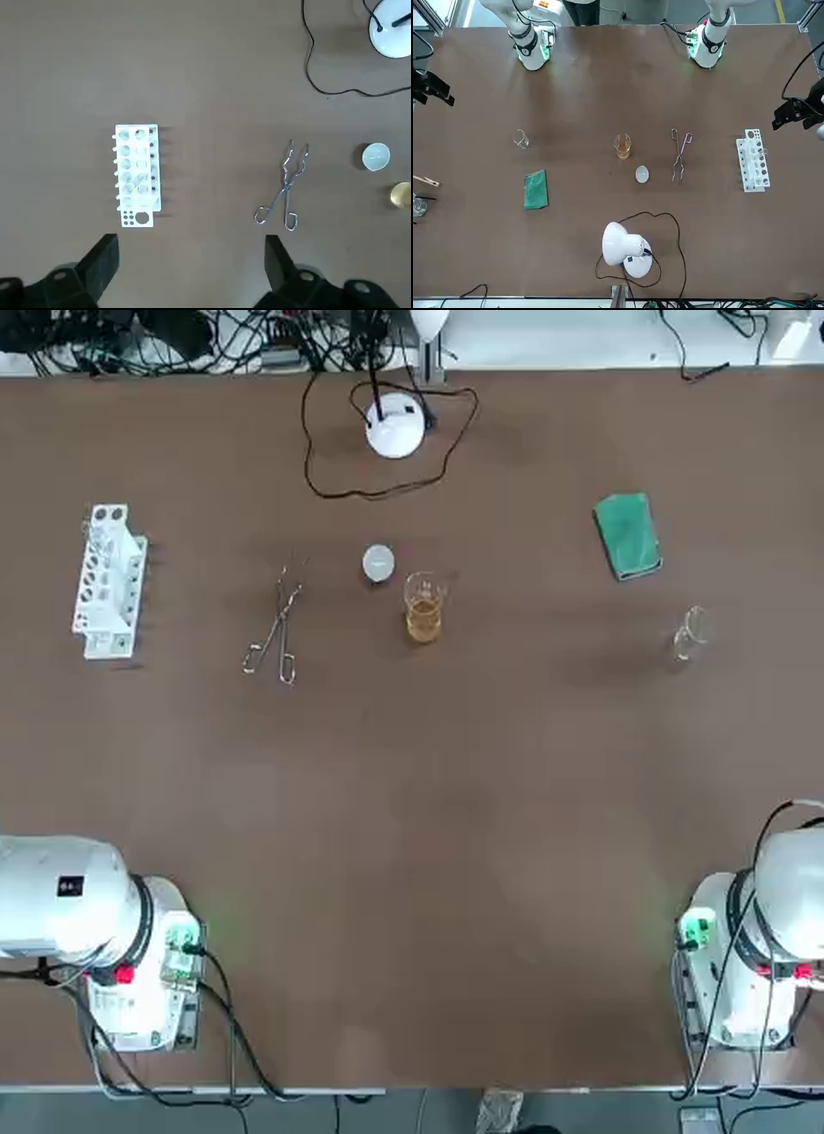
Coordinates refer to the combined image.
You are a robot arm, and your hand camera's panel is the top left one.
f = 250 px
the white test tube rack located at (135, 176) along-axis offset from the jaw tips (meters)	0.371
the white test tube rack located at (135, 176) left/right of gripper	left
